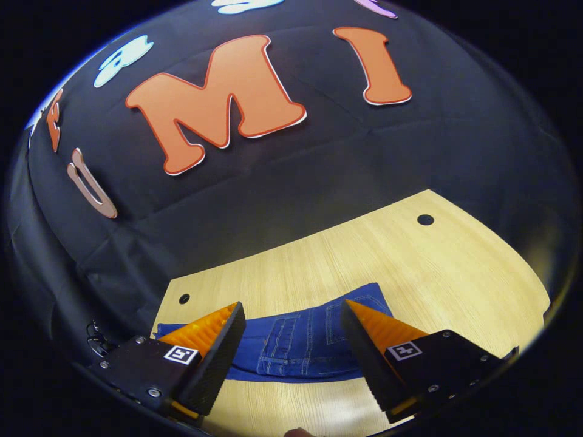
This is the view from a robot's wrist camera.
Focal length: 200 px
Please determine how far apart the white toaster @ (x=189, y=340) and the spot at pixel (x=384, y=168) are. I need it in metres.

I can't answer that: there isn't a white toaster in the photo.

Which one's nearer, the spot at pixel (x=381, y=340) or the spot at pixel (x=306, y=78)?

the spot at pixel (x=381, y=340)

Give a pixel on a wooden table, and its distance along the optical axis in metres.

(x=382, y=261), 0.441 m

